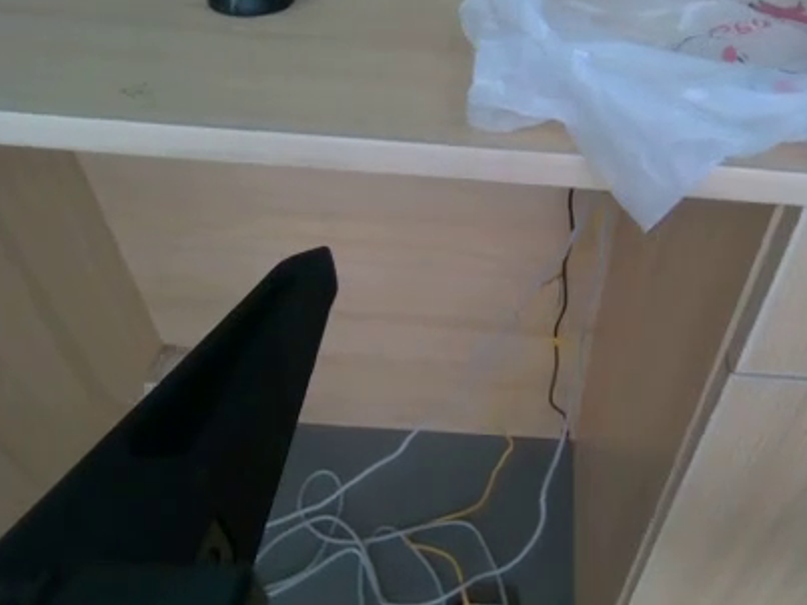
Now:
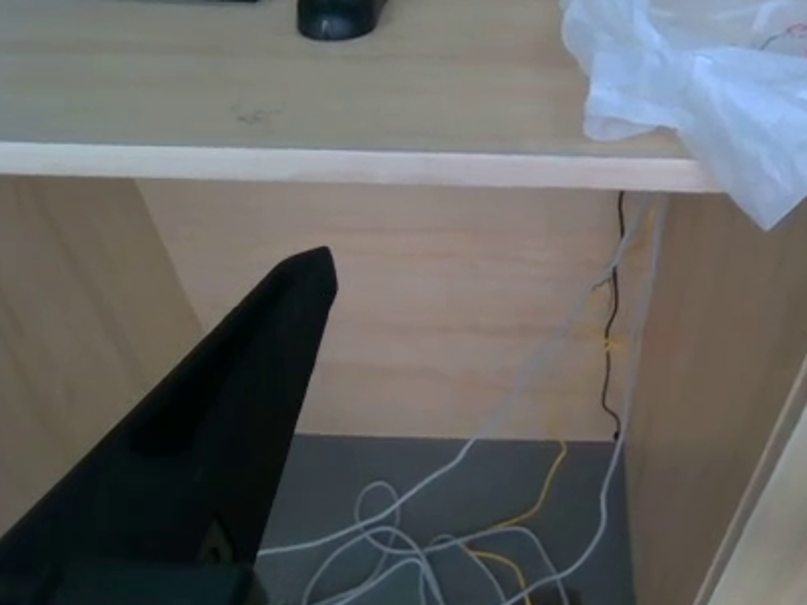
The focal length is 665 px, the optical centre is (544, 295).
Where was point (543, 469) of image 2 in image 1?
[490, 464]
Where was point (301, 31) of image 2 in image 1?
[211, 4]
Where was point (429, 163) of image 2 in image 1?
[312, 145]
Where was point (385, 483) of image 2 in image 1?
[329, 472]
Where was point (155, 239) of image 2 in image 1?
[94, 213]
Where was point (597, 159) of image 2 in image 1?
[484, 150]
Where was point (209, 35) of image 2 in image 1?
[114, 2]
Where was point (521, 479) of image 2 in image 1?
[467, 473]
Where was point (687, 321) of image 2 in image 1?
[626, 321]
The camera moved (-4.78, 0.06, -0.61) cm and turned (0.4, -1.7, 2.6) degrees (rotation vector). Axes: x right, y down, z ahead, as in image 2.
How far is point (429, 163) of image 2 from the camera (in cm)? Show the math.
Match in image 1: (312, 145)
Lens distortion: small
Corrected for the turn = (312, 145) rotated by (-0.4, 1.7, -2.6) degrees = (328, 161)
Parallax in x = 328 − 429 = -101 px
Pixels from centre = 328 − 544 = -216 px
Depth = (focal length × move right − pixels from centre × move ahead) ÷ parallax = (665 × (-4.78) − (-216) × (-0.61)) ÷ (-101) = (-3178.7 − 131.76) ÷ (-101) = -3310.46 ÷ (-101) = 32.8 cm
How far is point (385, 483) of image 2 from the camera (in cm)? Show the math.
Match in image 1: (329, 472)
Lens distortion: small
Corrected for the turn = (329, 472) rotated by (-0.4, 1.7, -2.6) degrees = (358, 484)
Parallax in x = 358 − 385 = -27 px
Pixels from centre = 358 − 544 = -186 px
Depth = (focal length × move right − pixels from centre × move ahead) ÷ parallax = (665 × (-4.78) − (-186) × (-0.61)) ÷ (-27) = (-3178.7 − 113.46) ÷ (-27) = -3292.16 ÷ (-27) = 121.9 cm
